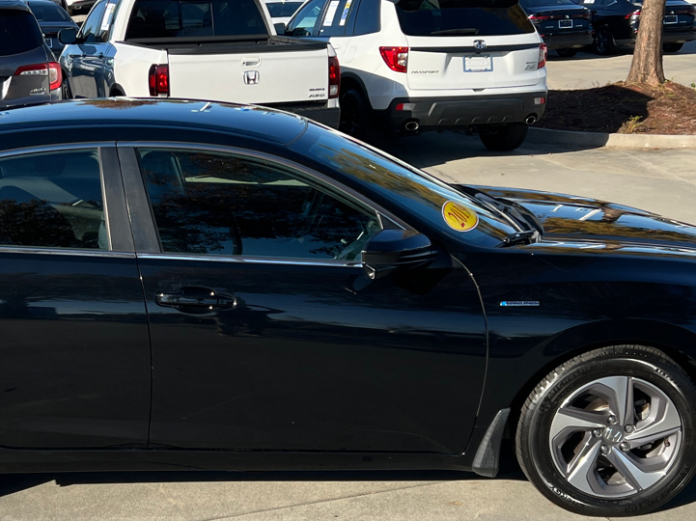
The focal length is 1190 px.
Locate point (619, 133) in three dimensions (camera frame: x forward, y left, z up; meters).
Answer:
(14.20, -3.08, 1.45)

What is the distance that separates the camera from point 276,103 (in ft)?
36.6

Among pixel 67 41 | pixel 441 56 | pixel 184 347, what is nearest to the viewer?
pixel 184 347

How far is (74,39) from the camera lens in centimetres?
1355

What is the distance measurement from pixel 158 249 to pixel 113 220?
209mm

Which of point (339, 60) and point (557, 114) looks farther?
point (557, 114)

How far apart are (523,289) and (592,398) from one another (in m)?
0.52

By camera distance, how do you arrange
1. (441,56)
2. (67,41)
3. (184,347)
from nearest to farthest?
(184,347)
(441,56)
(67,41)

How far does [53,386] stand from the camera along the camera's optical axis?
4314 millimetres

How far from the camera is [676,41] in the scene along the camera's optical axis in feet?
89.9

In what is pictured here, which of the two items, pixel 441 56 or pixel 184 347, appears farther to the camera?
pixel 441 56

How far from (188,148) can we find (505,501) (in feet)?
6.17

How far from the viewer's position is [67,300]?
4279 millimetres

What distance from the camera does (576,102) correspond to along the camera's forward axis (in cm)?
1585

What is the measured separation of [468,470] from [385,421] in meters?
0.40

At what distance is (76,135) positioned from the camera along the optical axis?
452cm

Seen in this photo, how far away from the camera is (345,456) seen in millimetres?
4554

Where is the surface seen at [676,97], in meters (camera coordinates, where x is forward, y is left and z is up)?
(15.74, -4.11, 2.04)

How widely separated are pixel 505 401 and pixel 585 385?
1.00 ft

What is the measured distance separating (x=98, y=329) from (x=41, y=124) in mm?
898

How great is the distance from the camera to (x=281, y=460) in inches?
178

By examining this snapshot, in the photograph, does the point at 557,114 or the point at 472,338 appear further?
the point at 557,114

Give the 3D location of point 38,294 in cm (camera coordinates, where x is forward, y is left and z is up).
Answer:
(428, 113, -12)
